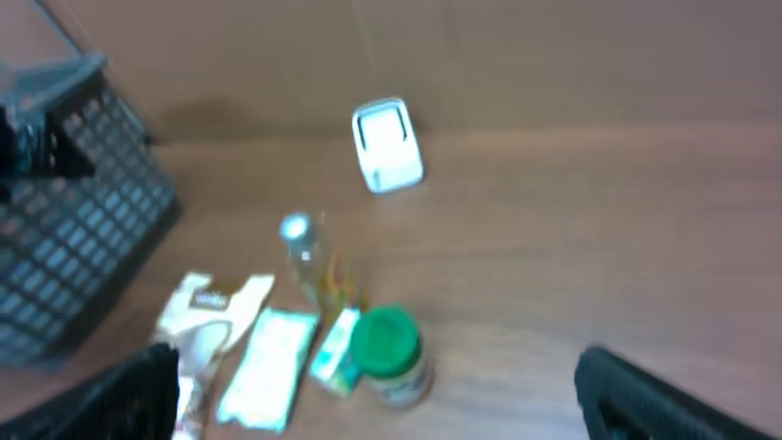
How big is the gap between the gripper tips and the jar at pixel <390, 348>?
A. 106.6 centimeters
B. 27.1 centimeters
C. 53.8 centimeters
B
